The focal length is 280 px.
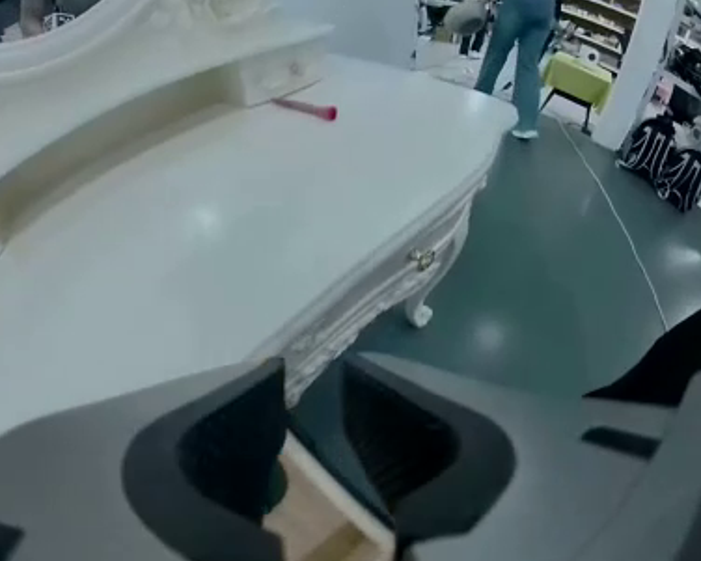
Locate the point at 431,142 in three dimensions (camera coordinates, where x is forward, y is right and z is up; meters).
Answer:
(0.297, 0.098, 0.155)

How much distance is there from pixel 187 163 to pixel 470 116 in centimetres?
38.0

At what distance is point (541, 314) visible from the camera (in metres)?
1.010

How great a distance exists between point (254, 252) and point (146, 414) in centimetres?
16.0

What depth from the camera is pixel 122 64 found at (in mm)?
231

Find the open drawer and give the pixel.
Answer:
(330,556)

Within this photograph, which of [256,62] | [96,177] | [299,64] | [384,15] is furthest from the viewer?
[384,15]

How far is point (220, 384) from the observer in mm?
86

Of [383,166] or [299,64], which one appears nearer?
[383,166]

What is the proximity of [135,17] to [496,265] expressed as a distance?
4.287 ft

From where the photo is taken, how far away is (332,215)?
0.765 ft

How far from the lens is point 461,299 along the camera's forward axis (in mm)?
1043

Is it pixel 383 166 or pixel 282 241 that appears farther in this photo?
pixel 383 166

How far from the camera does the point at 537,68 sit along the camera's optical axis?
146.7 cm

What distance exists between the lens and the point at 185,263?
0.665 ft

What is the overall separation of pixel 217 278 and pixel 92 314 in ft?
0.365

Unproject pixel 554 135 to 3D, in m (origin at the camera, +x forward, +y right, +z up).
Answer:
(1.754, 1.602, 1.012)

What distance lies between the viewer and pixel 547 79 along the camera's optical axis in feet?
6.689
